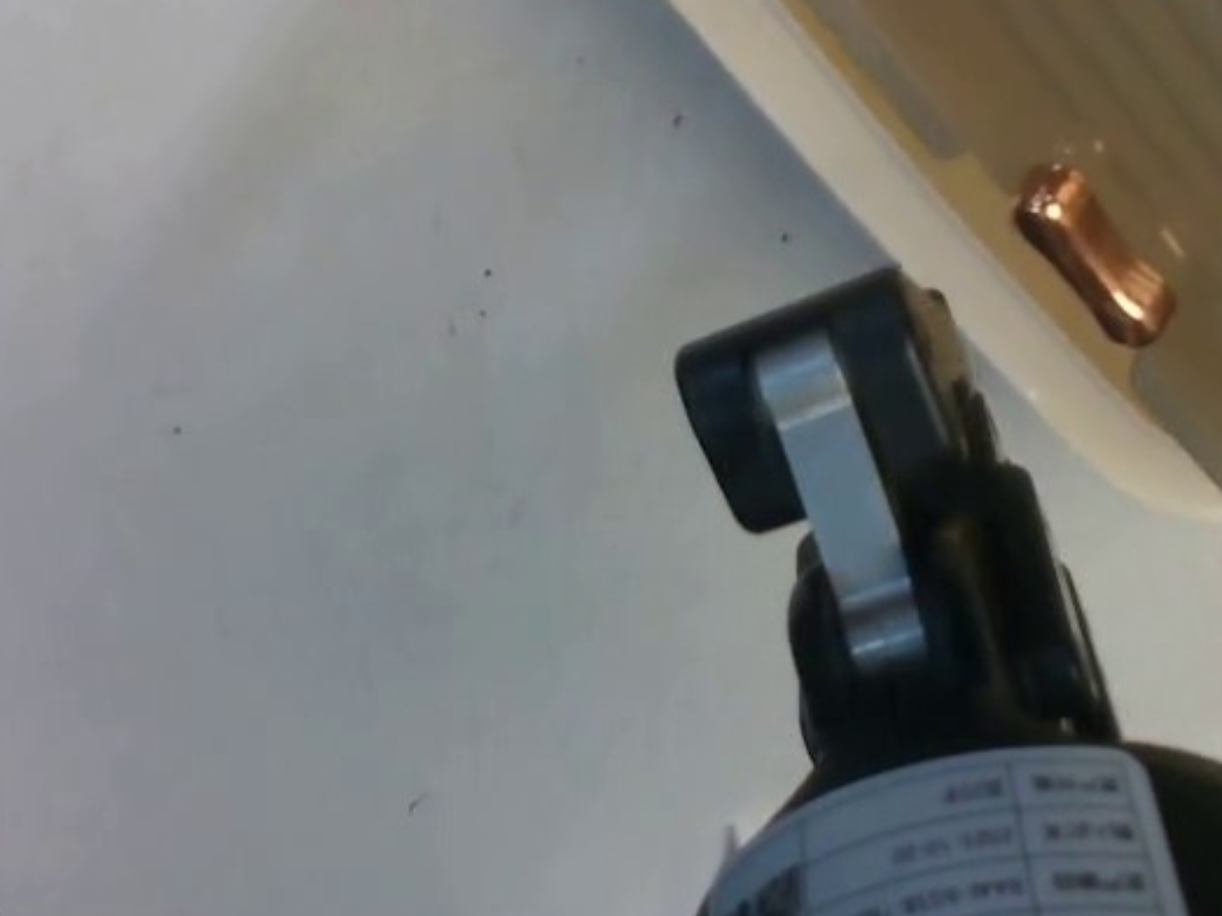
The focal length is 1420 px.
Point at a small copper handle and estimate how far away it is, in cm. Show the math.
Location: (1059, 216)
Edge pixels: (1027, 176), (1160, 332)
Size in pixels = √((1160 − 1027)² + (332 − 176)²) = 205 px
Actual size ≈ 4.1 cm
Depth = focal length × actual size / size in pixels = 1420 × 4.1 / 205 = 28.4 cm
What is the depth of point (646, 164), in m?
0.497
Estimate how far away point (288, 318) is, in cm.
53.0
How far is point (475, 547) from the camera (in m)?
0.590
